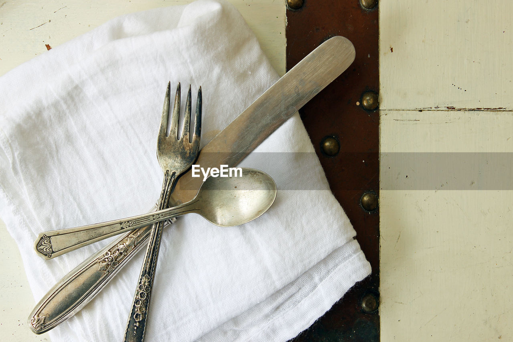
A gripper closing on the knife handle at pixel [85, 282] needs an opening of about 1.8 cm.
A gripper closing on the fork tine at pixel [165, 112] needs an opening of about 0.4 cm.
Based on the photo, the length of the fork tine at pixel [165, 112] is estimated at 3.2 cm.
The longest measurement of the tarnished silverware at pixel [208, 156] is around 24.4 cm.
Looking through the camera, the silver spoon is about 25.4 cm away.
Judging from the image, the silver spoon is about 14.1 cm long.
